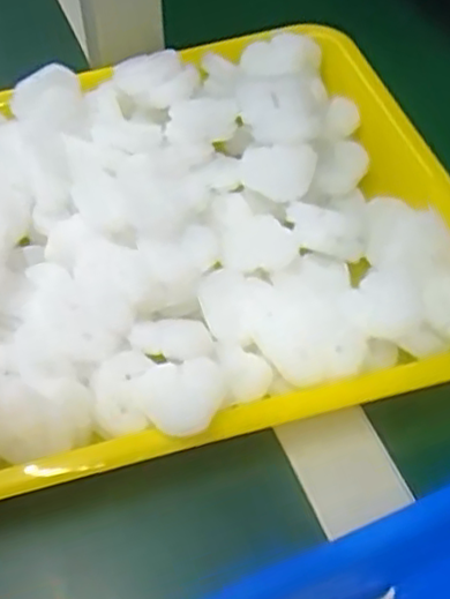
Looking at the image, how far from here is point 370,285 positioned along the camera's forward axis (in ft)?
1.16

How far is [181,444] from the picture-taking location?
30.1 centimetres

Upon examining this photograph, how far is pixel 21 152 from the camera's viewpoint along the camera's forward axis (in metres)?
0.38

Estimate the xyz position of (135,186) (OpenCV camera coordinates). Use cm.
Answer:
(-4.2, -5.2, 35.4)

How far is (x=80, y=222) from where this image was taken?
35.0 cm

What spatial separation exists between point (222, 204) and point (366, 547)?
7.16 inches

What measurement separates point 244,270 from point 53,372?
3.90 inches

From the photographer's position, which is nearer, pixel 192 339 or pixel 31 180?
pixel 192 339

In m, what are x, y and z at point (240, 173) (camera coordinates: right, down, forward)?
(0.007, -0.064, 0.399)

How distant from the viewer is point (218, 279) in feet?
1.15

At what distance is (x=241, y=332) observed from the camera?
0.34 meters

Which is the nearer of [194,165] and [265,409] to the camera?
[265,409]

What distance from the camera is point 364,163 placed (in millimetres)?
425

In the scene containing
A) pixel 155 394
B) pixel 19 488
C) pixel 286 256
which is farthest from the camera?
pixel 286 256

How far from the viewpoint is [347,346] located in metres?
0.32

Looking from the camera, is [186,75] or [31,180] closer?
[31,180]

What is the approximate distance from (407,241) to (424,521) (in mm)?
143

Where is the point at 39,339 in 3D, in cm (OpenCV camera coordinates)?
(-8.1, 1.8, 32.6)

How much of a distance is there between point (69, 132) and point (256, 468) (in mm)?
186

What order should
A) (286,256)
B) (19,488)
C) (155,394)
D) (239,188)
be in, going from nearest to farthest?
(19,488)
(155,394)
(286,256)
(239,188)

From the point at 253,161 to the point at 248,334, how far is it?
0.10 m

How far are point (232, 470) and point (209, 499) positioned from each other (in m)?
0.02

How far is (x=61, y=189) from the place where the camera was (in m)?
0.37
